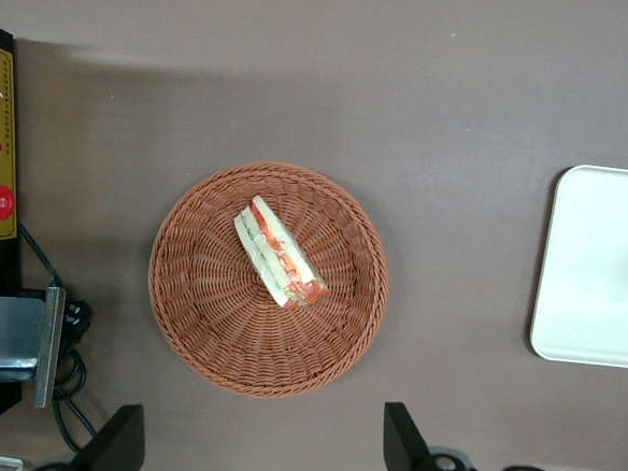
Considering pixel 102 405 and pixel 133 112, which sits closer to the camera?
pixel 133 112

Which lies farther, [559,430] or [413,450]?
[559,430]

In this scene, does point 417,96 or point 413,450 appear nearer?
point 413,450

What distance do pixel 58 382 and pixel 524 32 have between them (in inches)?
30.65

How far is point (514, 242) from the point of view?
554mm

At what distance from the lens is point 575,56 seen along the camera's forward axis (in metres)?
0.53

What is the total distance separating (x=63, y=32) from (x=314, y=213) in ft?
1.30

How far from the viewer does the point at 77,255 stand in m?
0.57

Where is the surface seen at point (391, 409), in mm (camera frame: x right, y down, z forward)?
(26, 59, 140)

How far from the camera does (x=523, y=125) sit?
1.768 ft

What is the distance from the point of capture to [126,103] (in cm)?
54.9

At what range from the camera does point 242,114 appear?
547 millimetres

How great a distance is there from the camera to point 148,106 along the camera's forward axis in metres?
0.55

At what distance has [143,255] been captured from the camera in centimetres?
56.7

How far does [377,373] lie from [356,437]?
9.9 cm

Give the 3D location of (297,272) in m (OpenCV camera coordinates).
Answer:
(-0.017, 0.039, 0.439)

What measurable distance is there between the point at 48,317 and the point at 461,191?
53.5 cm

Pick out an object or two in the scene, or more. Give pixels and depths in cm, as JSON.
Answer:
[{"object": "sandwich", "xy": [281, 254], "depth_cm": 45.5}, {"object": "basket", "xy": [212, 333], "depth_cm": 56.1}]
